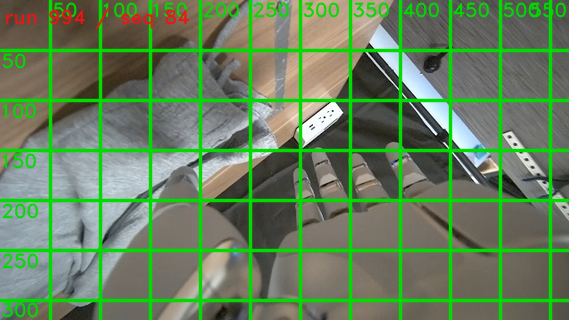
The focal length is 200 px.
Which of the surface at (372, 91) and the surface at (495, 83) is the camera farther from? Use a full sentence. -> Measured from the camera, the farther of the surface at (372, 91) and the surface at (495, 83) is the surface at (495, 83).
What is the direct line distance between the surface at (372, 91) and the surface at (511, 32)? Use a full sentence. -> A string stretched from the surface at (372, 91) to the surface at (511, 32) would measure 944 millimeters.
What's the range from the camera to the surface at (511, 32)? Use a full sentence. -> The distance between the lens and the surface at (511, 32) is 943 millimeters.
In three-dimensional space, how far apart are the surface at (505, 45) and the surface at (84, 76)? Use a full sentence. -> From the surface at (505, 45) to the surface at (84, 76) it is 1550 millimeters.
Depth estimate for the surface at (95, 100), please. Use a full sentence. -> The camera sees the surface at (95, 100) at a depth of 127 millimeters.
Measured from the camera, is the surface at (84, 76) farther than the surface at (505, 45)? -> No
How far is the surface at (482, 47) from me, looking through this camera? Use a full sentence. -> In camera coordinates, the surface at (482, 47) has a depth of 1013 millimeters.
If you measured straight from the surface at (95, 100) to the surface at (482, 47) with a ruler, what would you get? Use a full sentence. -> The 3D distance between the surface at (95, 100) and the surface at (482, 47) comes to 1535 millimeters.
